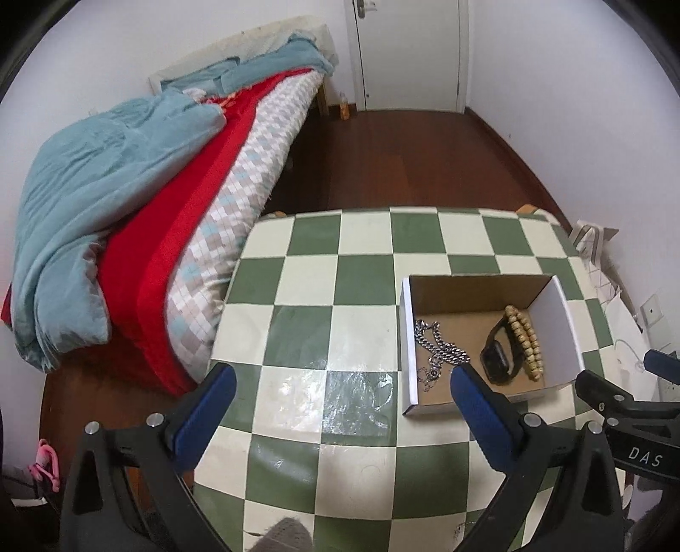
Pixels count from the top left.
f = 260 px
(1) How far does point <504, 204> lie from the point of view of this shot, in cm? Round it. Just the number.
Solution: 103
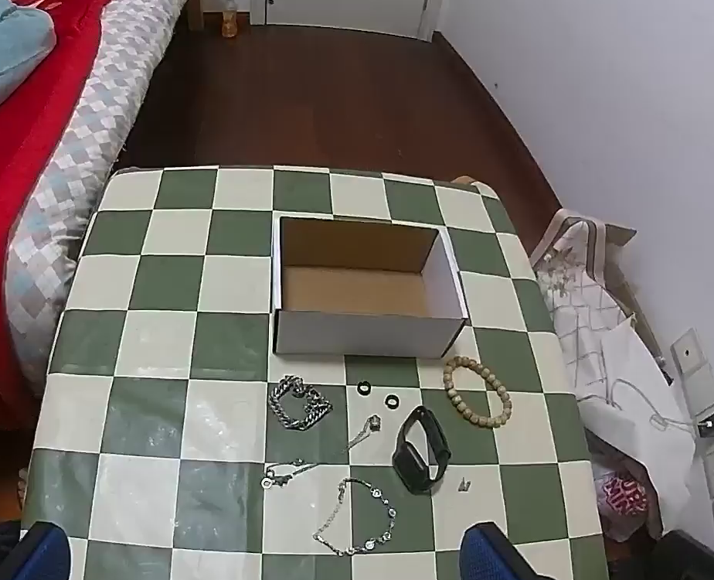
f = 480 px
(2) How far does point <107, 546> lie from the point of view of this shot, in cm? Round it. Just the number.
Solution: 31
